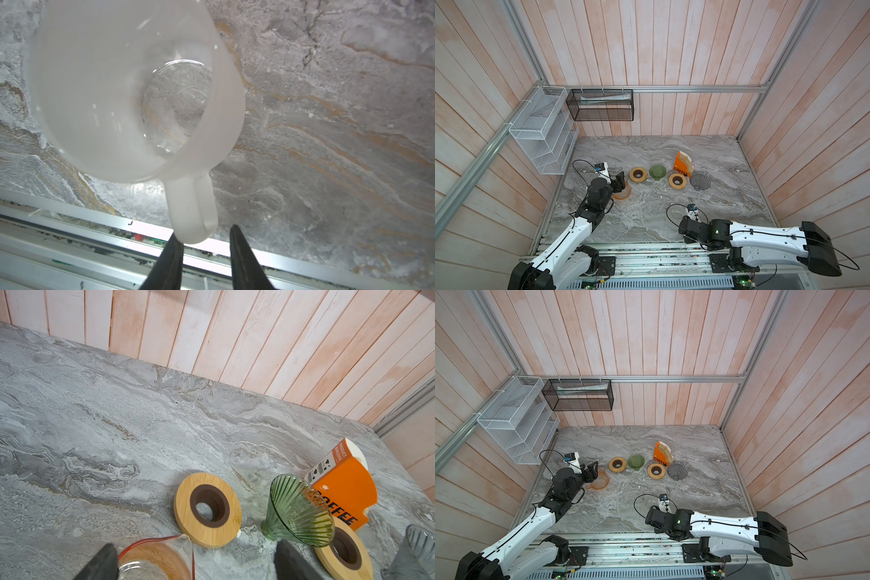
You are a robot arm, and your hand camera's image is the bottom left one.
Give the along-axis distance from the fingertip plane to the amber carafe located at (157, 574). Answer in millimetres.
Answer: 93 mm
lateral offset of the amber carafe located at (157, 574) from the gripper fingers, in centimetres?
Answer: left by 4.3 cm
